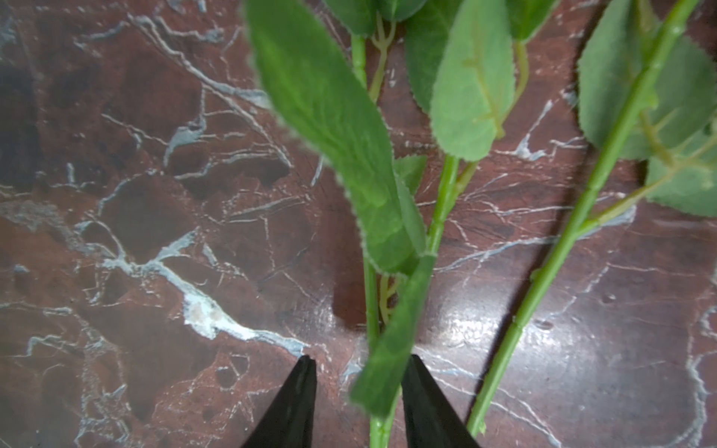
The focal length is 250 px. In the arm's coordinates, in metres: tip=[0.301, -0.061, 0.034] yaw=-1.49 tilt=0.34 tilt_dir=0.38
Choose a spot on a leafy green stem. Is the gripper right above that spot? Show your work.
Leafy green stem: pixel (616, 143)
Going straight down, the gripper lands at: (363, 330)
Error right in the picture ≈ 0.087 m
Error up in the picture ≈ 0.076 m
Picture right, in the arm's axes = (cos(yaw), sin(yaw)) = (cos(-1.49), sin(-1.49)) = (0.081, -0.997)
Picture up, in the arm's axes = (-sin(yaw), cos(yaw)) = (0.997, 0.081)
Move = error right × picture right + error up × picture up = 0.087 × (0.081, -0.997) + 0.076 × (0.997, 0.081) = (0.083, -0.081) m
New position = tip + move = (0.301, -0.061) + (0.083, -0.081) = (0.384, -0.142) m
Length of the move = √(0.083² + (-0.081)²) = 0.116 m
Lined up (within 0.02 m)? 0.116 ≥ 0.02, so no
